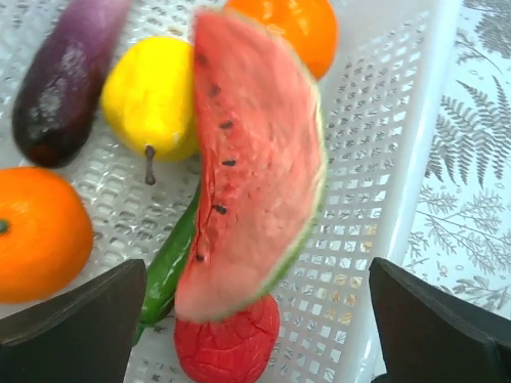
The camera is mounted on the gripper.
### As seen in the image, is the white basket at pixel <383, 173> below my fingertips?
No.

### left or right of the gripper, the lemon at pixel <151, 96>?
Left, that's it.

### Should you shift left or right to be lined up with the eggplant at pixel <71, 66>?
Pretty sure it's left.

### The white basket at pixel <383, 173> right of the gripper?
yes

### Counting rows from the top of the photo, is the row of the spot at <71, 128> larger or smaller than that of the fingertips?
The row number is smaller for the spot at <71, 128>.

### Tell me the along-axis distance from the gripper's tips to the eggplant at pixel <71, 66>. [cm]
About 14.0 cm, forward only.

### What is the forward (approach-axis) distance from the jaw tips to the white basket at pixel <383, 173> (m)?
About 0.092 m along the axis.

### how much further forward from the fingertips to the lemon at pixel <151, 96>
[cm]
10.9 cm along the approach axis.

